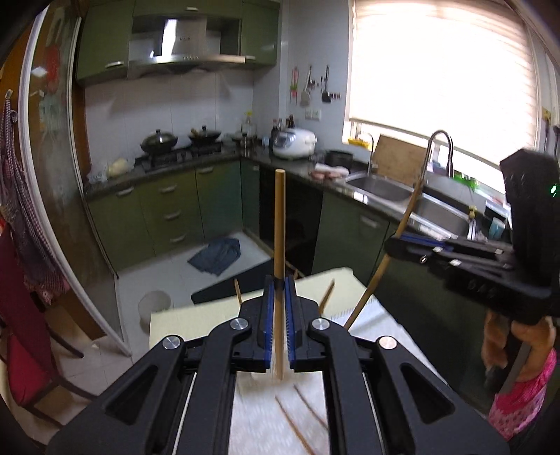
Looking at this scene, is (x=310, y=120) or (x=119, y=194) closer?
(x=119, y=194)

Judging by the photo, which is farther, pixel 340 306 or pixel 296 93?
pixel 296 93

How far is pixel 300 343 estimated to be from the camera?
0.238 feet

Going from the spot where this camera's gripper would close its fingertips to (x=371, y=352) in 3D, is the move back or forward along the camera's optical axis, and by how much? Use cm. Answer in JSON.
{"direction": "back", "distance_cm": 6.3}

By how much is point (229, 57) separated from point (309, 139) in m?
0.944

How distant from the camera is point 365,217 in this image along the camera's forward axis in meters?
0.951

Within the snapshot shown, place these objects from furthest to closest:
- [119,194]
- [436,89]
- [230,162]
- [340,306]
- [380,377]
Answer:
[230,162] → [119,194] → [436,89] → [340,306] → [380,377]

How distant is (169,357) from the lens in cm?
5.6

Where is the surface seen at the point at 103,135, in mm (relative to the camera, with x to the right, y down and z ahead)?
(-1497, -812, 1261)

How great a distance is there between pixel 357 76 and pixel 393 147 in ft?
2.022

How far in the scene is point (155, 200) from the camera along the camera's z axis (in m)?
1.394

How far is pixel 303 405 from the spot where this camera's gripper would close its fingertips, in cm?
36.0

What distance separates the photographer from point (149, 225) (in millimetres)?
1447

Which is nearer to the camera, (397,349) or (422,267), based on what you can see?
(397,349)

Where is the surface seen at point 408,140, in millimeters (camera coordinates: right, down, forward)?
(869, -595, 1158)

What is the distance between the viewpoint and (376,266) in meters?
0.980

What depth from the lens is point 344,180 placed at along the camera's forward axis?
3.829 ft

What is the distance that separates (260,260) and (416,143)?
4.889 ft

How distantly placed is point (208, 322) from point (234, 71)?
7.428ft

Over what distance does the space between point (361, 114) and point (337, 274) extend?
128.2 cm

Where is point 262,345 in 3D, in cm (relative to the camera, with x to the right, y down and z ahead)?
(-0.6, 4.3, 7.2)

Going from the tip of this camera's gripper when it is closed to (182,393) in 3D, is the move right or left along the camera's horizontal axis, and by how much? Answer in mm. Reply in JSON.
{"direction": "left", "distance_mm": 32}

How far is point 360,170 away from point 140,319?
183.9 centimetres

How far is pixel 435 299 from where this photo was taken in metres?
0.734

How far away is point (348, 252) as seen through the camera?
3.655 feet

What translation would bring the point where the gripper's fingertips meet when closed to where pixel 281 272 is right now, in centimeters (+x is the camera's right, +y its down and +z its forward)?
(0.2, -1.0, -1.0)

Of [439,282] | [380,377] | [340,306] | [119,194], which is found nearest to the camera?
[380,377]
